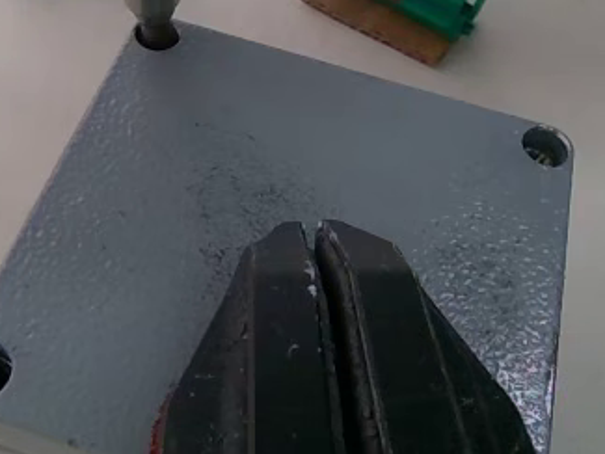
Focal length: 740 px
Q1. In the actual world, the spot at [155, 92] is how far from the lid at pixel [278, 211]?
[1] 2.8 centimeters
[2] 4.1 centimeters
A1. [1] 2.8 centimeters

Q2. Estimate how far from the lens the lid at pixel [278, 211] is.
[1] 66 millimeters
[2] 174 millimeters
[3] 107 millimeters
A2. [3] 107 millimeters

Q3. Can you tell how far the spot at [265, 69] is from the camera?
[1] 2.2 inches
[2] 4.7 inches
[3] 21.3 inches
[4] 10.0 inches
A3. [2] 4.7 inches

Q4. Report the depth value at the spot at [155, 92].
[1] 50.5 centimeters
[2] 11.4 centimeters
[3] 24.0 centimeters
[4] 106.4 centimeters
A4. [2] 11.4 centimeters

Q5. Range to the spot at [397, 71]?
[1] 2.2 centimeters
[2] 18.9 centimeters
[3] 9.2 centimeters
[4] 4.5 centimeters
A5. [2] 18.9 centimeters

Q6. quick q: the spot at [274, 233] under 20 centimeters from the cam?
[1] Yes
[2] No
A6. [1] Yes

